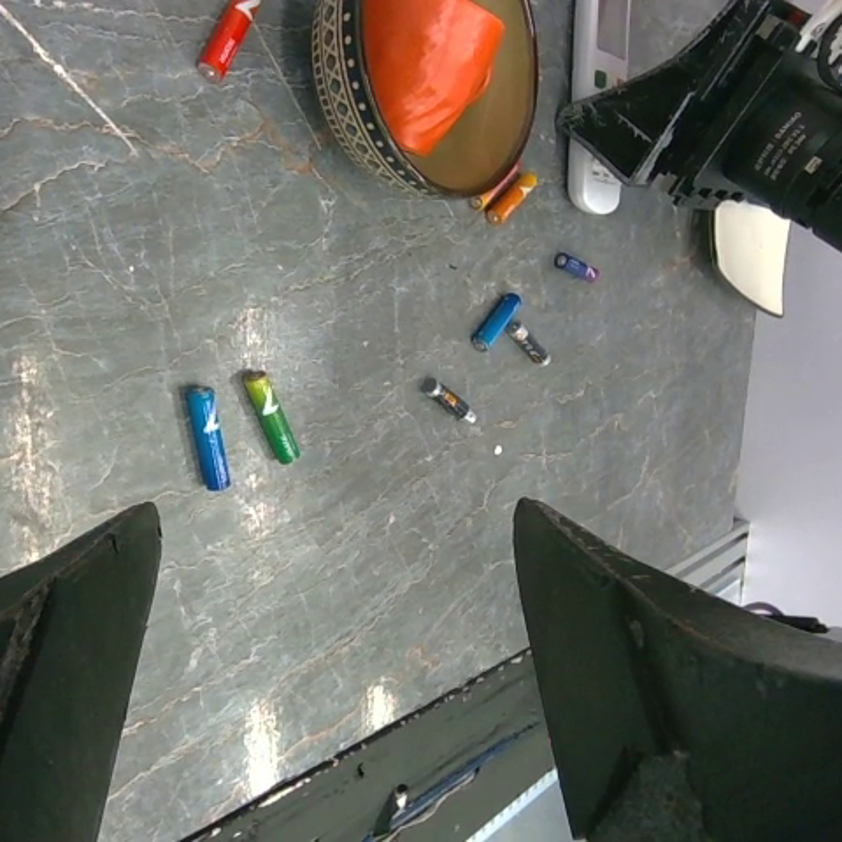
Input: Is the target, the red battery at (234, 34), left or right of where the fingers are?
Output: Left.
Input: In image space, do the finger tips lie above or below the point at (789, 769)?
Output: Above.
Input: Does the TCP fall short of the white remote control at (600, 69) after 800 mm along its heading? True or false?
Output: False.
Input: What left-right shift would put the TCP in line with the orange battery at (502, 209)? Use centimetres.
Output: 9.3 cm to the right.
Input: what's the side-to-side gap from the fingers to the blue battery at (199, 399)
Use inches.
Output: 2.1 in to the left.
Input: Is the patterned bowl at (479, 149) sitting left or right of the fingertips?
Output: Right.
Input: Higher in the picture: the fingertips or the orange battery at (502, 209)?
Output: The orange battery at (502, 209).
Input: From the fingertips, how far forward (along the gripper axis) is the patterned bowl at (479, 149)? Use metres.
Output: 0.213 m.
